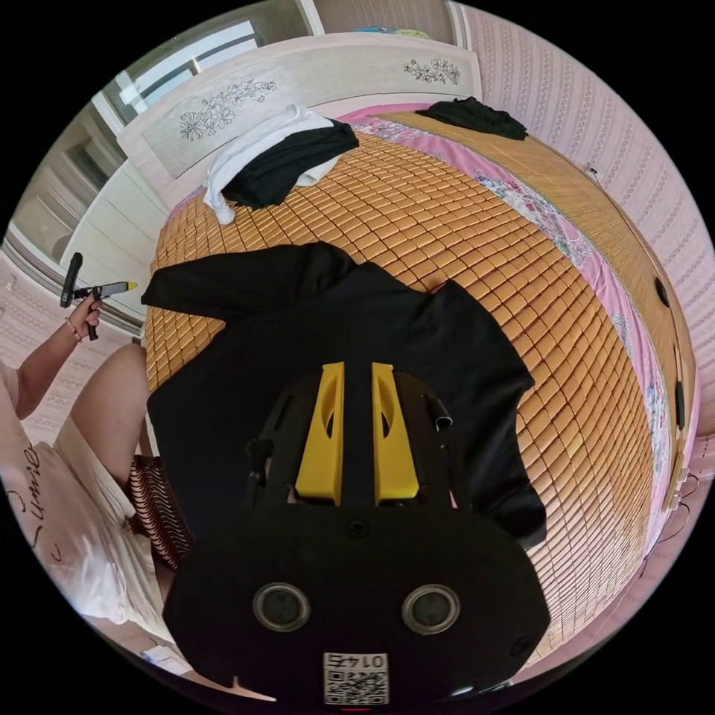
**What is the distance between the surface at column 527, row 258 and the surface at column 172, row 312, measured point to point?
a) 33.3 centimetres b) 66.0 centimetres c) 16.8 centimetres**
b

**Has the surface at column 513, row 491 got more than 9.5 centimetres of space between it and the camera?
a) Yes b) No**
a

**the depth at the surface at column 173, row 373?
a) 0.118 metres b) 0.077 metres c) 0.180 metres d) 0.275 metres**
d

